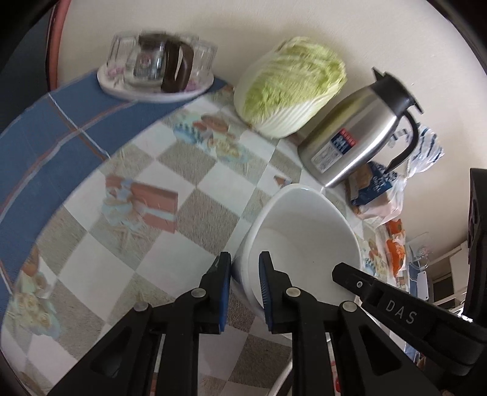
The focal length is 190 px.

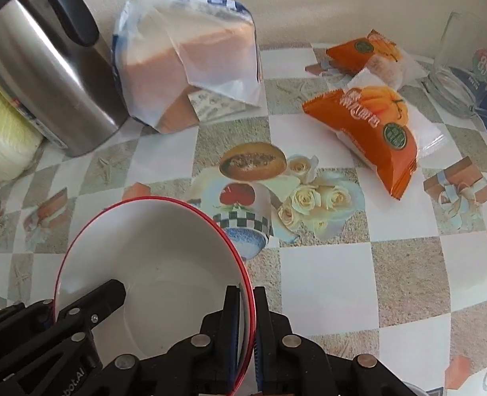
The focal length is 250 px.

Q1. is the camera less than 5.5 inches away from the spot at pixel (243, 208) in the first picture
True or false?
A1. false

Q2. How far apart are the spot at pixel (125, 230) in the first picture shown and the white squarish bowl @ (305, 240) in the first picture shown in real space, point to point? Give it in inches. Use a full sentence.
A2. Going straight from the spot at pixel (125, 230) in the first picture shown to the white squarish bowl @ (305, 240) in the first picture shown covers 7.1 inches.

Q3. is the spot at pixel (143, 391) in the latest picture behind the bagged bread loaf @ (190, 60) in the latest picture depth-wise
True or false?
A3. false

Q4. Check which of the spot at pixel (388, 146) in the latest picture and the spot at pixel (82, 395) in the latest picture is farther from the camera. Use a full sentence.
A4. Between the spot at pixel (388, 146) in the latest picture and the spot at pixel (82, 395) in the latest picture, the one lying at greater depth is the spot at pixel (388, 146) in the latest picture.

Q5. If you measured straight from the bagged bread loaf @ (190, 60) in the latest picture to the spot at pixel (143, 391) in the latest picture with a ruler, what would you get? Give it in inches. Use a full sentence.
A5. The estimated distance from the spot at pixel (143, 391) in the latest picture to the bagged bread loaf @ (190, 60) in the latest picture is 7.3 inches.

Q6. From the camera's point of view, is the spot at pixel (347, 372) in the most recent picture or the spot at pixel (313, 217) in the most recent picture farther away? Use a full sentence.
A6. Measured from the camera, the farther of the spot at pixel (313, 217) in the most recent picture and the spot at pixel (347, 372) in the most recent picture is the spot at pixel (313, 217) in the most recent picture.

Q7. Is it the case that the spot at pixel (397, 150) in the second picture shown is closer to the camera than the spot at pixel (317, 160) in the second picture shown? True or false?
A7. true

